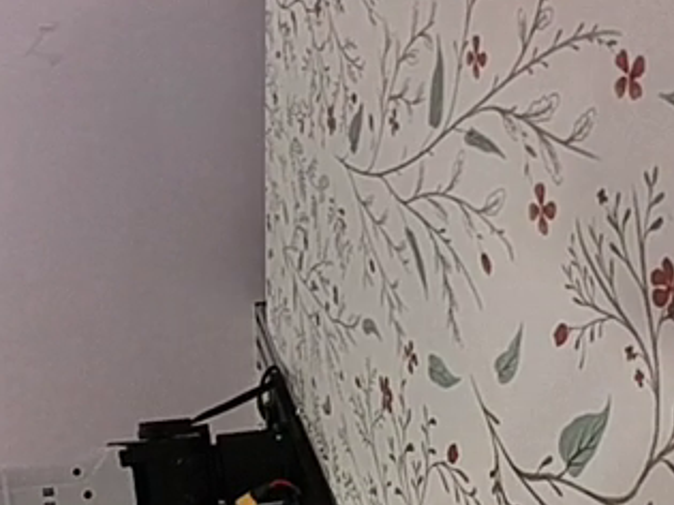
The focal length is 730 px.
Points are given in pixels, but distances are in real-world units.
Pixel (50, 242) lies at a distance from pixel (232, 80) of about 24.2 cm.
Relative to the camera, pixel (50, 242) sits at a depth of 69.0 cm.
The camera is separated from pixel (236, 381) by 79.8 cm.
